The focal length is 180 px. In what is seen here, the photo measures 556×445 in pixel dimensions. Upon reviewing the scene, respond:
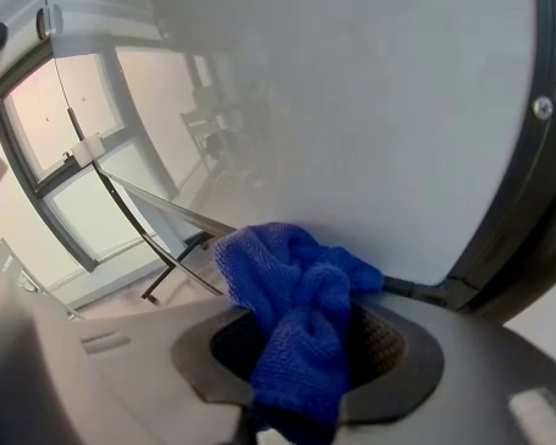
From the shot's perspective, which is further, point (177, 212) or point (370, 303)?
point (177, 212)

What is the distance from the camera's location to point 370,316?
7.1 cm

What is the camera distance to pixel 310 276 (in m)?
0.09

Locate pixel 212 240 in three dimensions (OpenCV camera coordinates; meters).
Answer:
(-0.508, 0.142, 1.430)

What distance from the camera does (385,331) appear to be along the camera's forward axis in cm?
6.3

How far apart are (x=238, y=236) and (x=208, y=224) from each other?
102 millimetres

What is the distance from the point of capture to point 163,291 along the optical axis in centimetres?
126.8

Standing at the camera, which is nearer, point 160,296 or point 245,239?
point 245,239

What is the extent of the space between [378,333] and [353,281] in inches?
1.26

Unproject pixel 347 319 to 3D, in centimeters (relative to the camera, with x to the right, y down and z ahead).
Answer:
(3.2, 4.9, 8.3)

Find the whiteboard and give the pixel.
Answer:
(346, 28)

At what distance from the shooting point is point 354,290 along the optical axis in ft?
0.31

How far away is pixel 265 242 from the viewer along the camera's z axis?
0.316 ft

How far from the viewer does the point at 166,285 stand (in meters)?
1.29

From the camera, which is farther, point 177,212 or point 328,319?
point 177,212

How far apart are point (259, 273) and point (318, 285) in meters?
0.03

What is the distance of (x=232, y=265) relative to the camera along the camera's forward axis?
8.8 centimetres

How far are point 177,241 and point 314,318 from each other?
1.51 meters

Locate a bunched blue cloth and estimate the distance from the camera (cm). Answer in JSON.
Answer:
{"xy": [292, 278], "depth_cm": 8.9}
